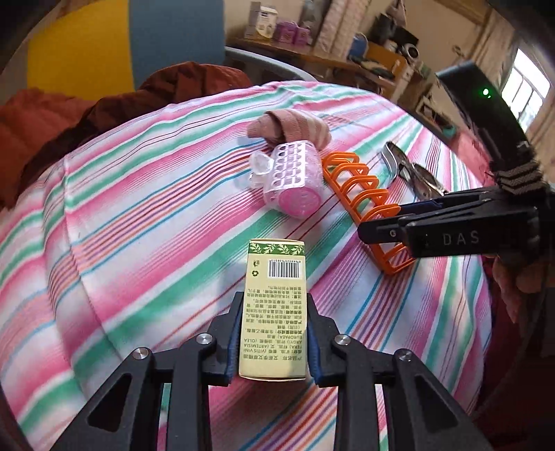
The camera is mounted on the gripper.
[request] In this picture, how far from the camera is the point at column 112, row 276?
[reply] 110 millimeters
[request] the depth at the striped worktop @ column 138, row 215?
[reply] 137 millimeters
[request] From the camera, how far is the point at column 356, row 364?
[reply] 60 millimeters
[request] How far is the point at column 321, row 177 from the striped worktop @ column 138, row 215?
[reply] 144 millimeters
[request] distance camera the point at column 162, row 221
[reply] 139 millimeters
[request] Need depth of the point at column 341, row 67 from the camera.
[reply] 729 millimeters
